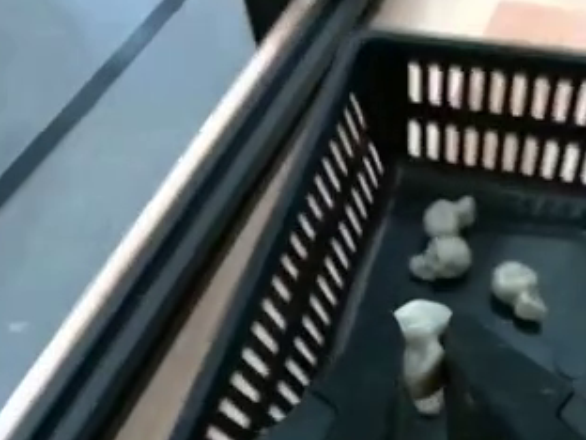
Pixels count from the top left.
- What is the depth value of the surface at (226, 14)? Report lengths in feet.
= 5.7
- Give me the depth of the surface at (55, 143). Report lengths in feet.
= 5.2
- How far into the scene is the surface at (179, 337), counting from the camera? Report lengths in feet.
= 0.7
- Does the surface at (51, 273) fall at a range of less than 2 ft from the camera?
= nope
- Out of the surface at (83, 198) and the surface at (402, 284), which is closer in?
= surface at (402, 284)
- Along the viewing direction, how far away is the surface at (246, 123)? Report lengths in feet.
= 0.8
